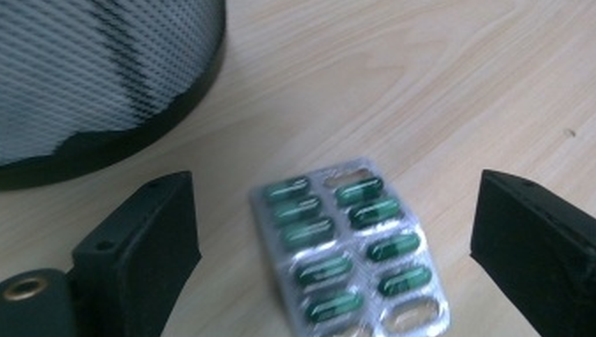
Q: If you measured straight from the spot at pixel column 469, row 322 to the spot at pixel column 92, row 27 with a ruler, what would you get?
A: approximately 0.172m
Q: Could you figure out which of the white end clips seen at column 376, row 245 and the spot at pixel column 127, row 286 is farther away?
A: white end clips not visible
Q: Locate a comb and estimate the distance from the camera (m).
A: no comb in view
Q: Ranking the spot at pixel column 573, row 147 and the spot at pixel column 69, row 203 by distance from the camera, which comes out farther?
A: the spot at pixel column 573, row 147
